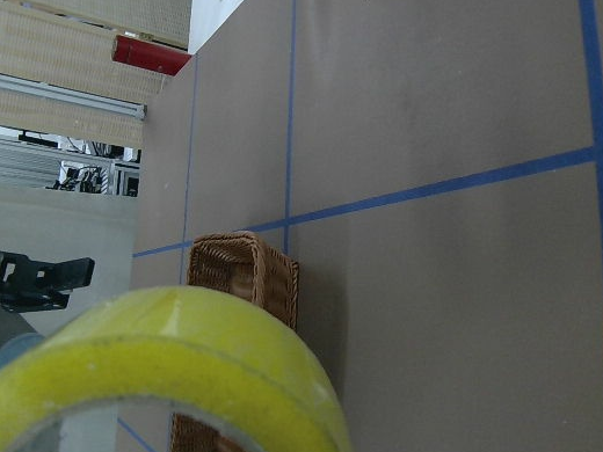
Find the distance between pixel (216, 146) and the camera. Close to 92.3 centimetres.
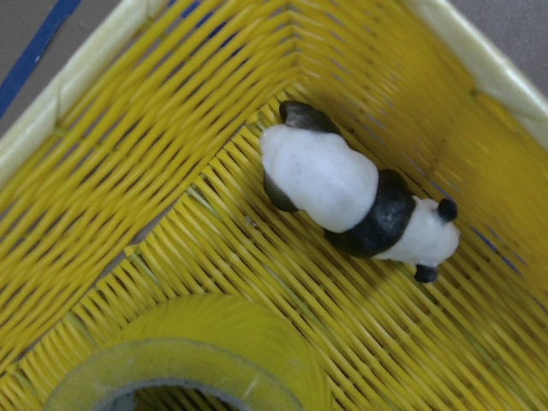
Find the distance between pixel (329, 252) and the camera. Close to 17.3 centimetres.
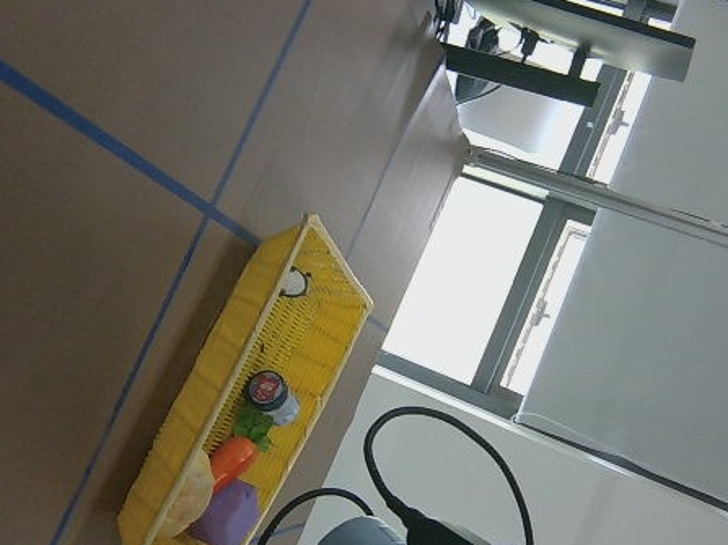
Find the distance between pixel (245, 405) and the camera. Close to 92.1 centimetres.
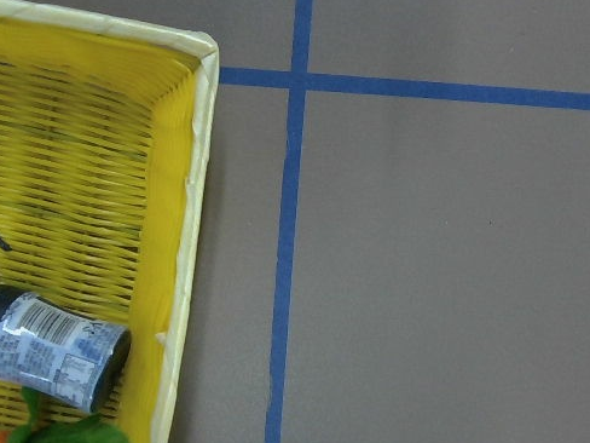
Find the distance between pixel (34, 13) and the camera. Close to 25.1 centimetres.
